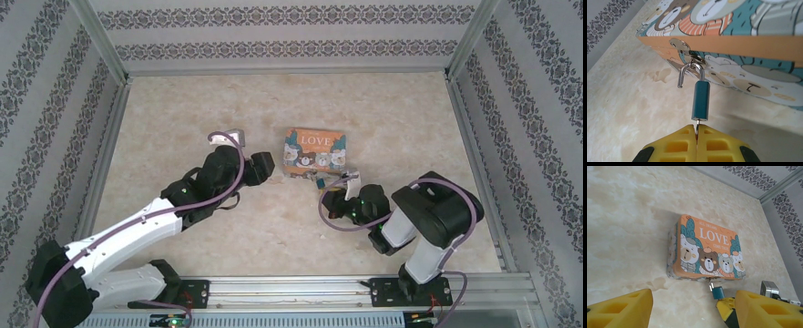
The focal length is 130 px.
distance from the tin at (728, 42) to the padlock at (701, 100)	1.6 inches.
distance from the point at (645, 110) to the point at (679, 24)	5.4 inches.
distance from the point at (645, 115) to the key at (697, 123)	4.5 inches.
